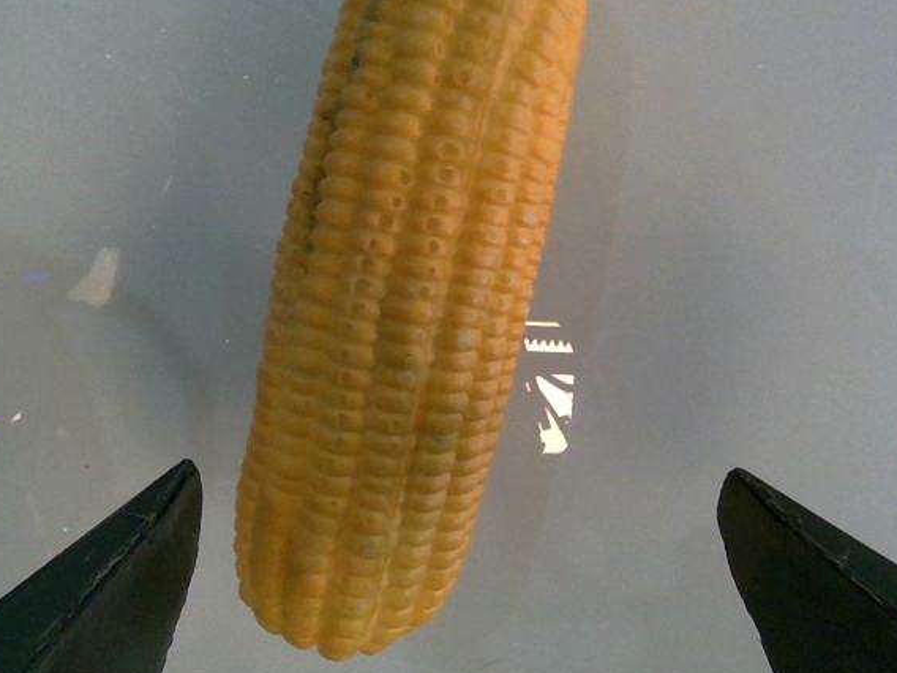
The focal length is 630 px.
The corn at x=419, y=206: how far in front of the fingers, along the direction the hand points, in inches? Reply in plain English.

Counting only the direction the gripper points, the corn at x=419, y=206 is ahead of the jaw tips by 0.8 inches.

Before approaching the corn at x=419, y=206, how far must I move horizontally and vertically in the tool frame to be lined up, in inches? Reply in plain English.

To line the gripper up with the corn at x=419, y=206 in its own frame, it should move 0.2 inches left and 1.6 inches up.

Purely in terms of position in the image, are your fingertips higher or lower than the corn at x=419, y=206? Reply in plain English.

The fingertips are lower in the image.

